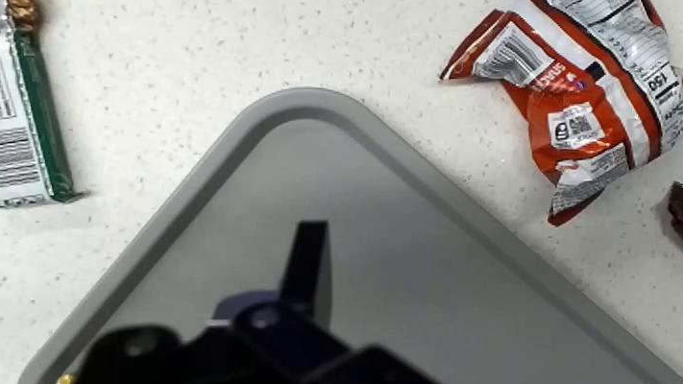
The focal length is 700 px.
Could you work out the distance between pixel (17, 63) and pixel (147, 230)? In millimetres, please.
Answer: Measured in 3D, the distance from pixel (17, 63) to pixel (147, 230) is 117 millimeters.
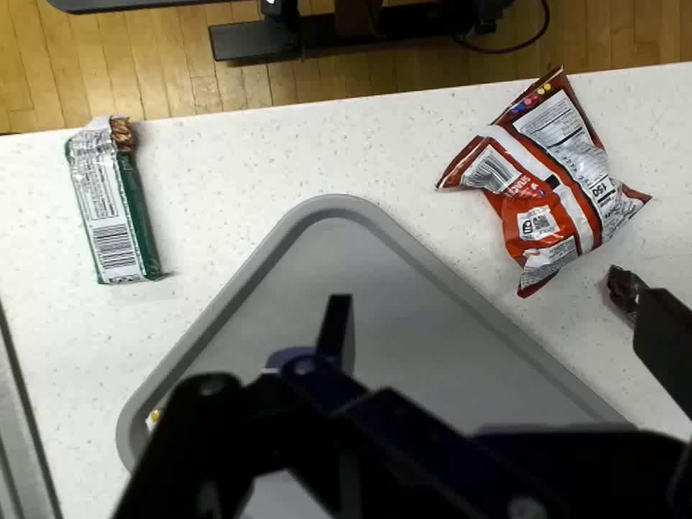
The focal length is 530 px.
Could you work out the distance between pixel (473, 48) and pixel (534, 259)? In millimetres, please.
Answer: Measured in 3D, the distance from pixel (473, 48) to pixel (534, 259) is 985 millimeters.
